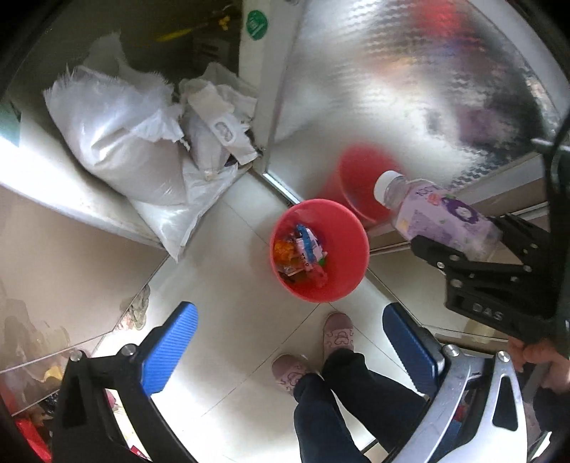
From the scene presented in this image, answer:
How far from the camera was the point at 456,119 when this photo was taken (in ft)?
0.496

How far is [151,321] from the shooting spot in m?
0.560

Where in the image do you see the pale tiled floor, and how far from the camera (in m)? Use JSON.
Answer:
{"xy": [232, 356], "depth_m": 0.591}

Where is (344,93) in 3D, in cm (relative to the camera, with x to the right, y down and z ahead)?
(7.7, -19.5, 23.9)

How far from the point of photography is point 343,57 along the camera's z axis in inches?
7.38

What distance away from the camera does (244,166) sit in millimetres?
585

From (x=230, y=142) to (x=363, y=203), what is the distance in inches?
12.68

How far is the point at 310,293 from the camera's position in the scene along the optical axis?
0.501 metres

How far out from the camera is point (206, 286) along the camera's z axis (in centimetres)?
61.5

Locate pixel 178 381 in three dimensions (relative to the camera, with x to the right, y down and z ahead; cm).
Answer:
(-36.0, 47.7, 53.8)

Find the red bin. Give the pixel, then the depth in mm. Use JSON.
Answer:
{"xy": [341, 285], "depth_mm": 494}

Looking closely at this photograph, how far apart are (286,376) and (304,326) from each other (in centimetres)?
17.4

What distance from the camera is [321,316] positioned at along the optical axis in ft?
2.165

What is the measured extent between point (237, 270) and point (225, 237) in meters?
0.108

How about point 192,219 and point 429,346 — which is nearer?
point 429,346

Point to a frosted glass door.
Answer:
[409, 89]

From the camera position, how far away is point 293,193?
614mm

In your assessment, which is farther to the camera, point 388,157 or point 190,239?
point 190,239

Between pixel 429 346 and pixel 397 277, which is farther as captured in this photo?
pixel 397 277

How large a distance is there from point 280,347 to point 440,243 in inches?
24.07
